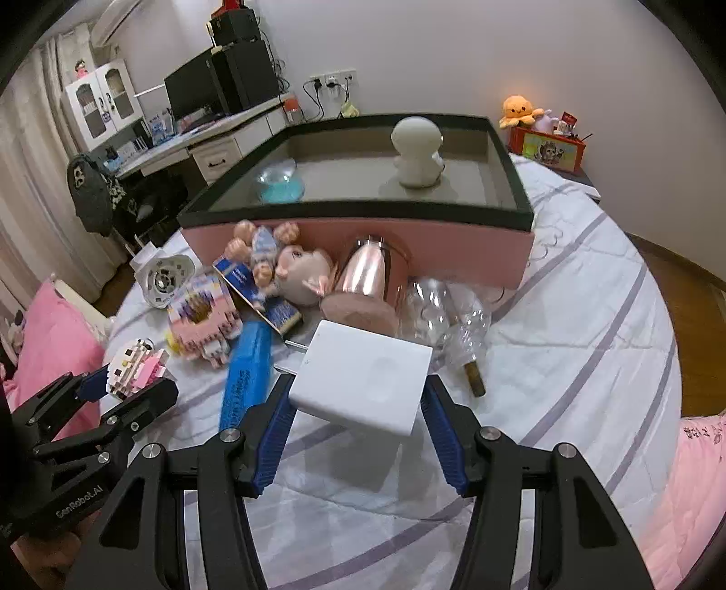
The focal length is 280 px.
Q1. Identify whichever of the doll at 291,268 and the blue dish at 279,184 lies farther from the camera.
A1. The blue dish

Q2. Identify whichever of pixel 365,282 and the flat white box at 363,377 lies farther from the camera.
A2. Pixel 365,282

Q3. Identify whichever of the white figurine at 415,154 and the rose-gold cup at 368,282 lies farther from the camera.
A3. The white figurine

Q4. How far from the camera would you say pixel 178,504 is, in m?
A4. 0.056 m

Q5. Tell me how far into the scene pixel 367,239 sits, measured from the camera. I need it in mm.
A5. 167 mm

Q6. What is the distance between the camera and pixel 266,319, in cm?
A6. 17.3 cm

